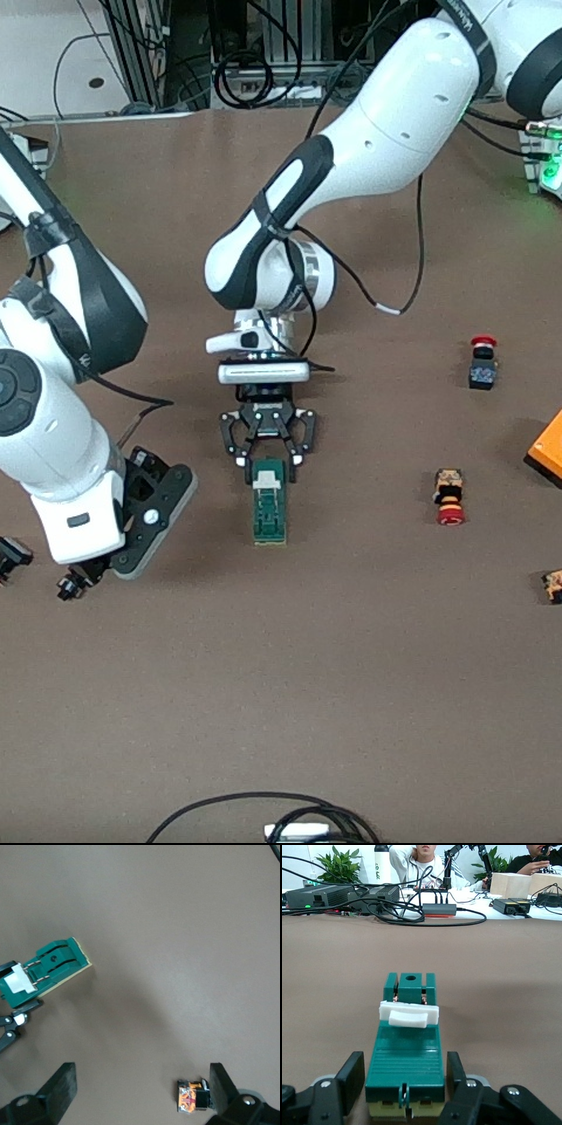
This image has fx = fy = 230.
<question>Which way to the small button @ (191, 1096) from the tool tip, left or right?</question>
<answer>In the photo, the small button @ (191, 1096) is found to the right of the gripper.</answer>
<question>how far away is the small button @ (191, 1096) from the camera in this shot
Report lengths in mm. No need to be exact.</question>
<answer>The depth of the small button @ (191, 1096) is 313 mm.</answer>
